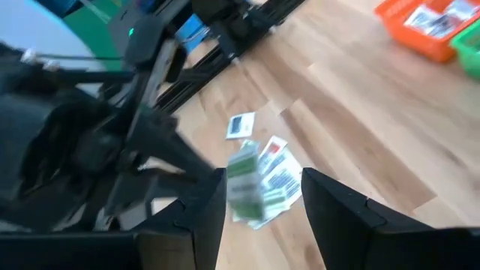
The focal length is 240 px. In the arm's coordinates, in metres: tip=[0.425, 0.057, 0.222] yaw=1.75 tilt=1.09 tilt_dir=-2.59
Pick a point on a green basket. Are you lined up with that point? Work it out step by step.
Green basket: pixel (466, 42)
Spot straight below the gripper: (375, 250)
Offset right in the picture ≈ 0.156 m
Offset up in the picture ≈ 0.187 m
Picture right, in the arm's axes = (cos(yaw), sin(yaw)) = (cos(1.75), sin(1.75)) = (-0.178, 0.984)
Picture up, in the arm's axes = (-sin(yaw), cos(yaw)) = (-0.984, -0.178)
Move = offset right × picture right + offset up × picture up = 0.156 × (-0.178, 0.984) + 0.187 × (-0.984, -0.178) = (-0.212, 0.120) m
Goal = tip + move = (0.425, 0.057) + (-0.212, 0.120) = (0.213, 0.177) m
Distance to move = √((-0.212)² + 0.120²) = 0.244 m
Lined up (within 0.02 m)? 0.244 ≥ 0.02, so no
